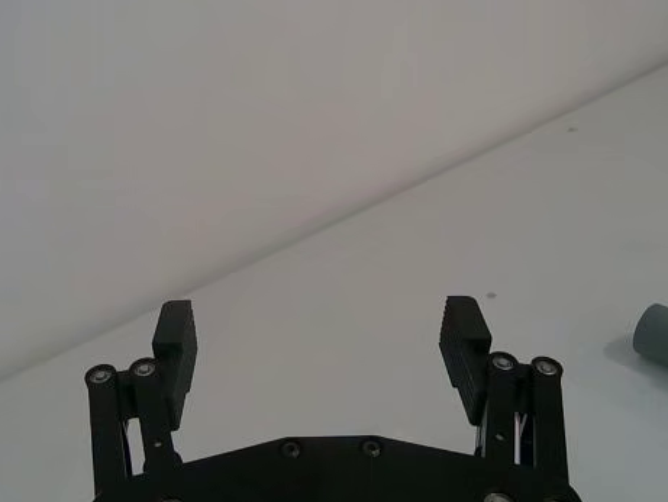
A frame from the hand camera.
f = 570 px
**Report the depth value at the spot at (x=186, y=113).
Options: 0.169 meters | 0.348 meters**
0.348 meters

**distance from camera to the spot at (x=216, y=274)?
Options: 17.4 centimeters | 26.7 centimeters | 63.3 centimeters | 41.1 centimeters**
41.1 centimeters

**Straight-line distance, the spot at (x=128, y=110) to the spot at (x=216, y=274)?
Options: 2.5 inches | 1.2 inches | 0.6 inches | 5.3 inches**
5.3 inches

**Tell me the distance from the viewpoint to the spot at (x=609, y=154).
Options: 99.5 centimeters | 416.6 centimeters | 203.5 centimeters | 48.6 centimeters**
48.6 centimeters

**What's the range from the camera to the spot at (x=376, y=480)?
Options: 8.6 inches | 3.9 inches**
3.9 inches

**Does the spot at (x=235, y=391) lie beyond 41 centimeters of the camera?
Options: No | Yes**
No

